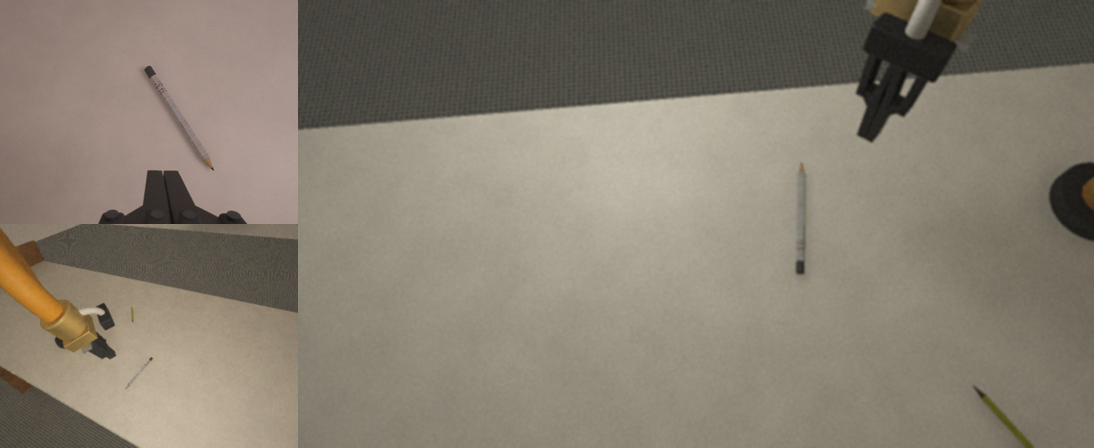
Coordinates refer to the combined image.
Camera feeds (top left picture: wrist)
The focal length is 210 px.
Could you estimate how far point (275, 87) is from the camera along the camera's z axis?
0.232 metres

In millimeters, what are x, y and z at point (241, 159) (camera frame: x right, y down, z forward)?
(98, 50, 217)

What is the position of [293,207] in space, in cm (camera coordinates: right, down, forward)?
(14.4, 9.5, 20.4)

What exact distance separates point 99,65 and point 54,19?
3.63 inches

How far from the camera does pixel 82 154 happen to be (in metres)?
0.229

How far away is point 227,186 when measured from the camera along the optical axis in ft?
0.694

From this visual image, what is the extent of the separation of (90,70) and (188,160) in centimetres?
15.5

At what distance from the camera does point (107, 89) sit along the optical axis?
244 millimetres

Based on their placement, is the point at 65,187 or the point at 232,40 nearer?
the point at 65,187

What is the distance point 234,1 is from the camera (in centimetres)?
26.0

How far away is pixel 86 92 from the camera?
0.245 meters

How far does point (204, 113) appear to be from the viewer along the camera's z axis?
0.230 meters

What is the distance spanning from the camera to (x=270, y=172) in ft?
0.695

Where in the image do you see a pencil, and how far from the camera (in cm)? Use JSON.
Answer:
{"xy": [179, 116], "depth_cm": 22.2}

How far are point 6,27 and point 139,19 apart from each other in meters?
0.175

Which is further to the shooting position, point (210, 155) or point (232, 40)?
point (232, 40)

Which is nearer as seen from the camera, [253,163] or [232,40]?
[253,163]

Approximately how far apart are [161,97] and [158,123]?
0.098ft
